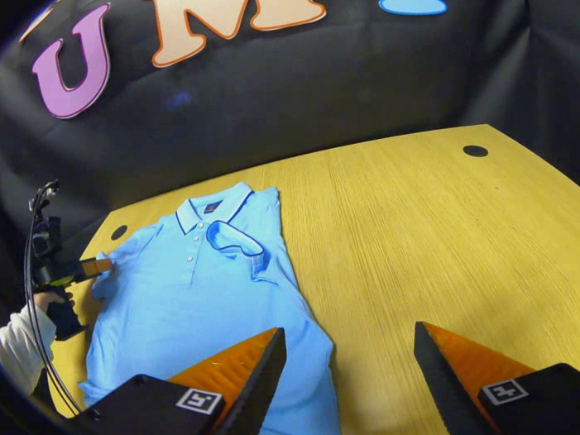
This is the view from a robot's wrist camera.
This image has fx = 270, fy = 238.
- the shirt at (188, 302) distance to camera: 330 mm
- est. distance the folded sleeve at (233, 237) to the spot at (336, 33): 480 mm
- the folded sleeve at (233, 237) depth from viewpoint: 390 mm
- deeper of the spot at (139, 321) and the spot at (336, 33): the spot at (336, 33)
- depth reading for the spot at (358, 267): 298 mm
- nearest to cam (the spot at (339, 24)|the spot at (257, 286)): the spot at (257, 286)
